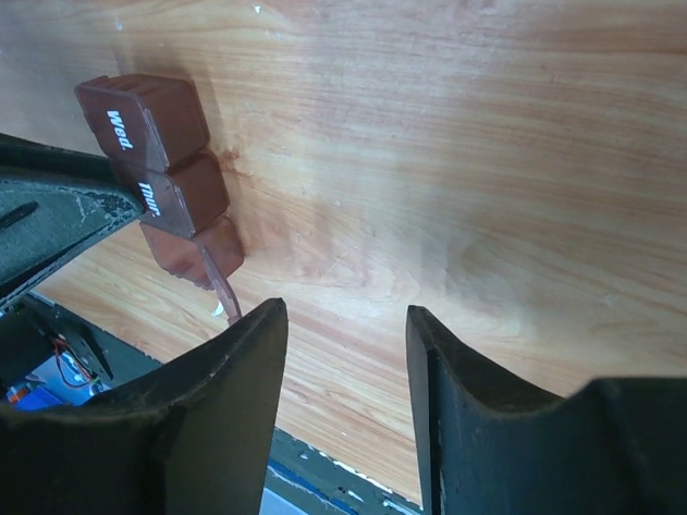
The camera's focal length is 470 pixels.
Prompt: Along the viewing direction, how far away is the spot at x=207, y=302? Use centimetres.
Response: 26.4 cm

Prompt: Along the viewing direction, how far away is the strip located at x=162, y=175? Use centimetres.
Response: 16.9 cm

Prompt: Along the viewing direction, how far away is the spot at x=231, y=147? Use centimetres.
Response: 17.5 cm

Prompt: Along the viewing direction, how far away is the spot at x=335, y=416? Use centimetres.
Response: 25.9 cm

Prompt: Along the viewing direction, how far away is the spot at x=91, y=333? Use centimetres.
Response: 43.8 cm

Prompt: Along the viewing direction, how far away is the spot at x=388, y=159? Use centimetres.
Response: 13.8 cm

